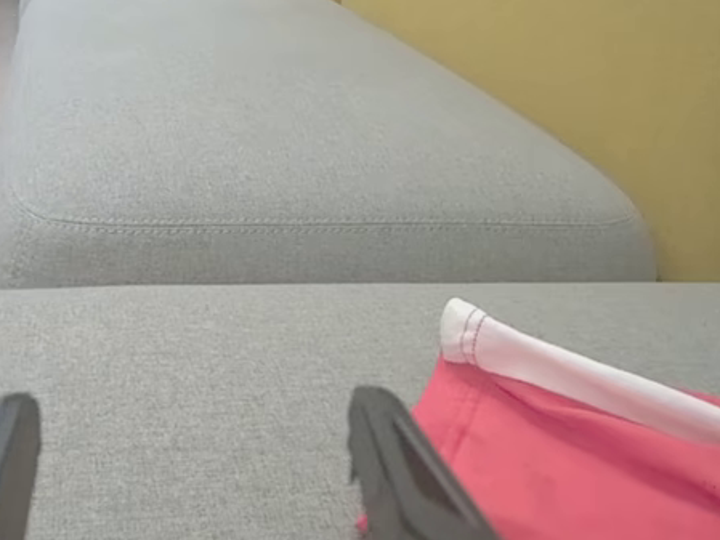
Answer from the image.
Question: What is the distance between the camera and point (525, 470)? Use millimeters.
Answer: Roughly 279 mm from the viewpoint.

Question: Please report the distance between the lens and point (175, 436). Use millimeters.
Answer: Roughly 279 mm.

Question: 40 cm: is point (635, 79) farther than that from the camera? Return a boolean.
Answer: true

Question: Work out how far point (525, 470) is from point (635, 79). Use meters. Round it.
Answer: Looks like 0.62 m.

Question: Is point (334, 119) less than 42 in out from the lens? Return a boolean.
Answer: true

